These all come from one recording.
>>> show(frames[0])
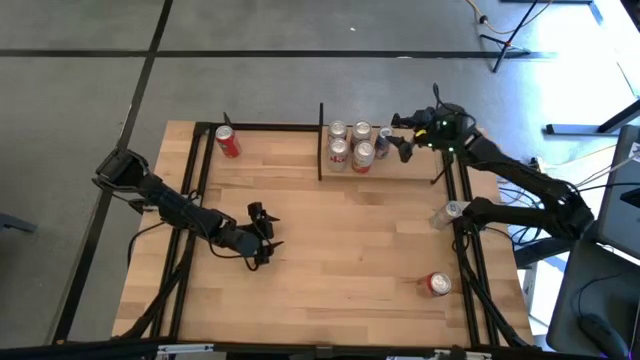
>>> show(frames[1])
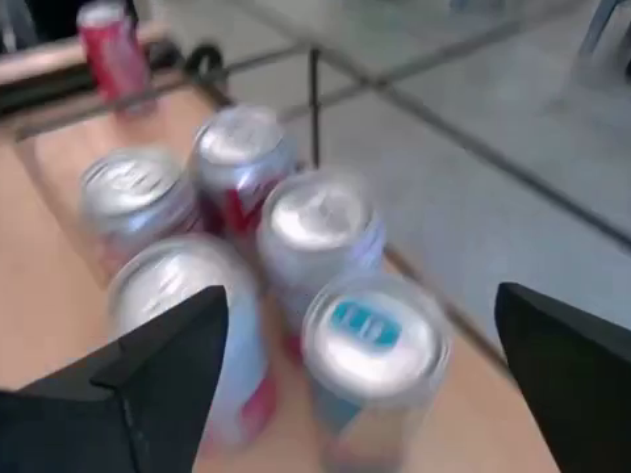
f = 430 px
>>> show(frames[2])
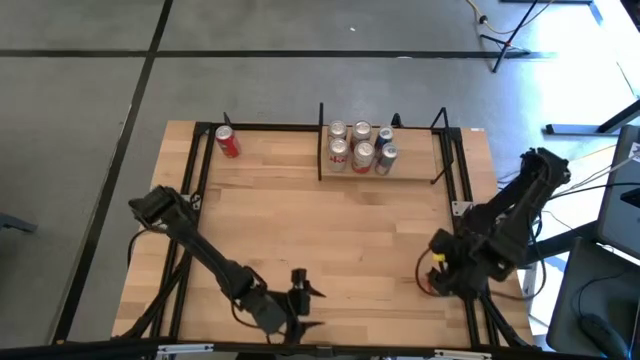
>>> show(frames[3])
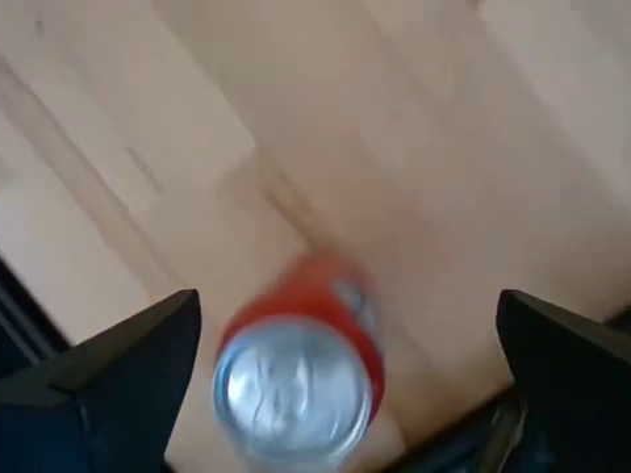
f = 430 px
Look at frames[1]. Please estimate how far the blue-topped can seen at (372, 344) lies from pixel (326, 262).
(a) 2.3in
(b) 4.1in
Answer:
a
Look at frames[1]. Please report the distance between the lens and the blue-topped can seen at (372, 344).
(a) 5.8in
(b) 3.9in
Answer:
a
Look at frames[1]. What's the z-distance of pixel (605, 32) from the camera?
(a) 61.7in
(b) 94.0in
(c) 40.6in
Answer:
b
